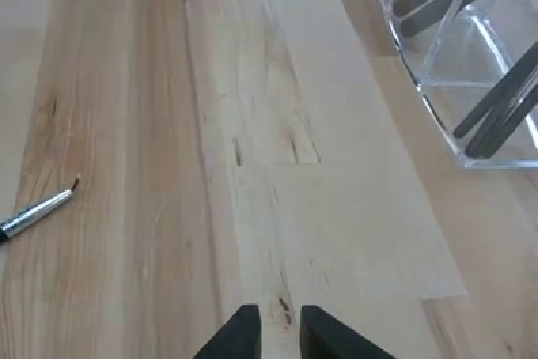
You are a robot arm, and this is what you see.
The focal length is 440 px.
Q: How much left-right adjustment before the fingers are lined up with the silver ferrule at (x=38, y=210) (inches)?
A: left: 3.5 in
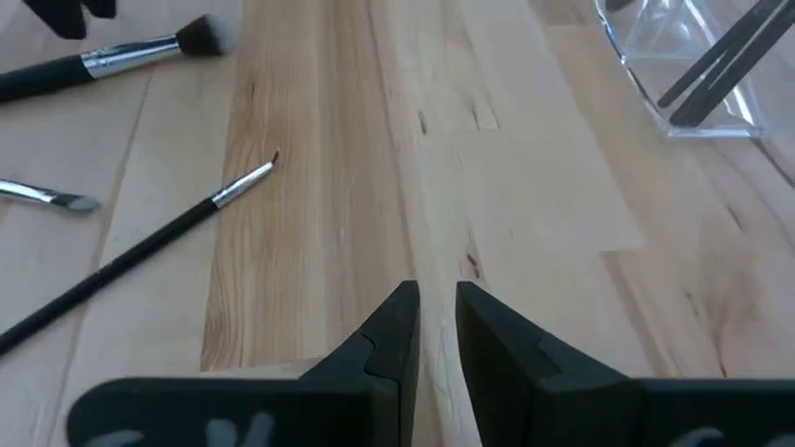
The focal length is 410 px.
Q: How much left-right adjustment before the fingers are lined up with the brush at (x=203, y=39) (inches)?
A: left: 4.5 in
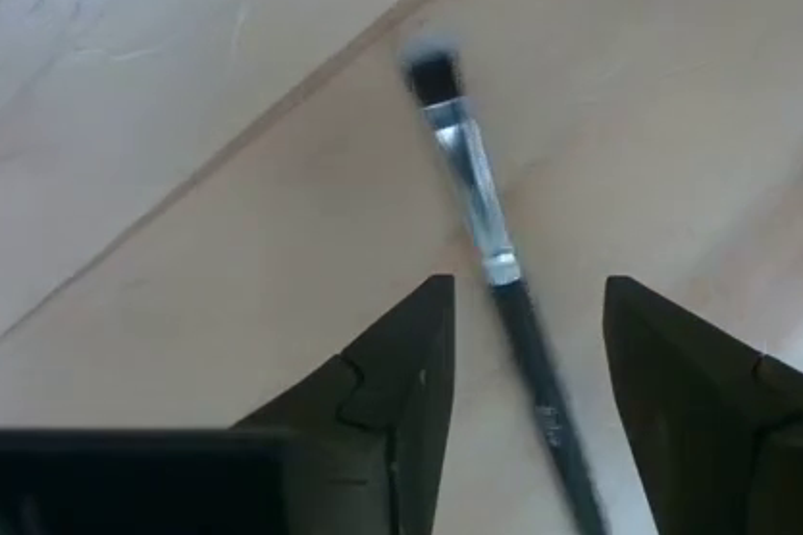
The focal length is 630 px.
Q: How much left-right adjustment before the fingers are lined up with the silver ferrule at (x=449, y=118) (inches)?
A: left: 0.6 in
